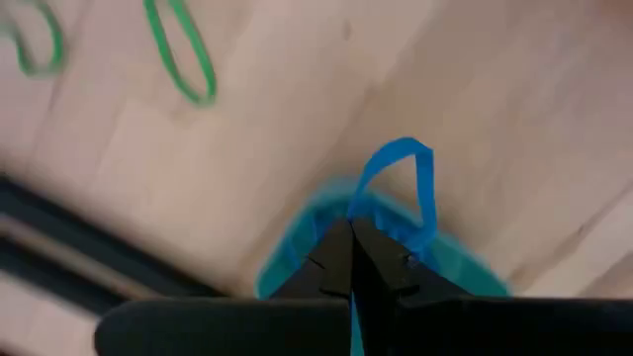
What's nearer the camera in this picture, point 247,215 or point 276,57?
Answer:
point 276,57
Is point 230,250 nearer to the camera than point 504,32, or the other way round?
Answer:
point 504,32
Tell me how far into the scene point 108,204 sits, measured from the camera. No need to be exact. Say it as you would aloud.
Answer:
twenty-five centimetres
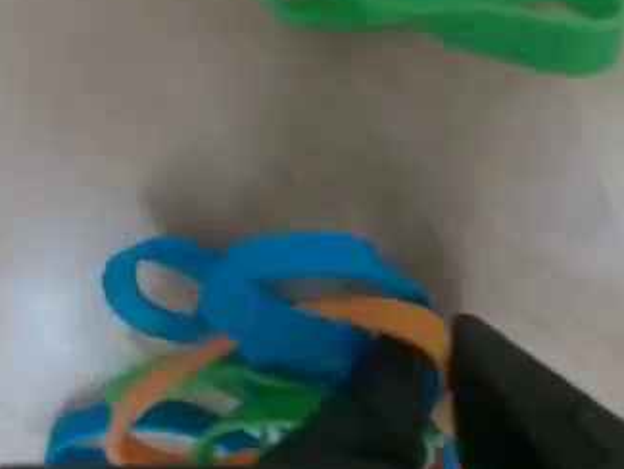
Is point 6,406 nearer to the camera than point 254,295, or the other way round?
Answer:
point 254,295
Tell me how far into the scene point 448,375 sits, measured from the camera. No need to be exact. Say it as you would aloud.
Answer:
ten centimetres
